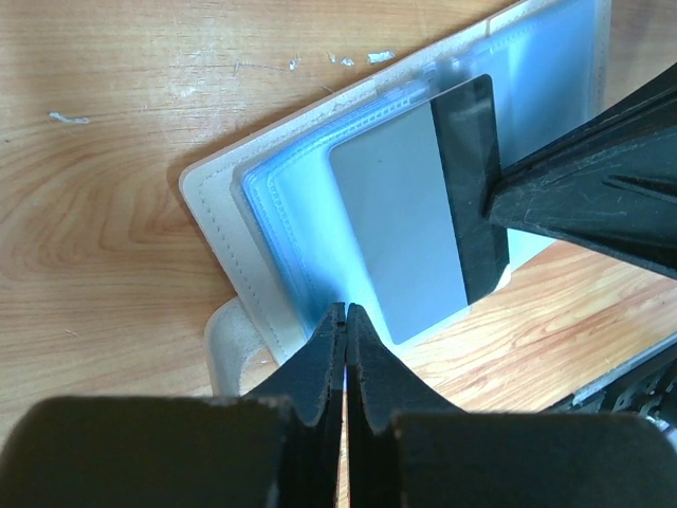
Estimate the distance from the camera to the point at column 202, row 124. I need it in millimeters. Roughly 110mm.
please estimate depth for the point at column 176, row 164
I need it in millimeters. Roughly 110mm.
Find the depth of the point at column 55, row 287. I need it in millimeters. Roughly 107mm.
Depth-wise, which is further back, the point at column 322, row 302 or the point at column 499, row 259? The point at column 499, row 259.
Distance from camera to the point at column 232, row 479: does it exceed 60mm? Nope.
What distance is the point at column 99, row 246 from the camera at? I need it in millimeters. Roughly 109mm.
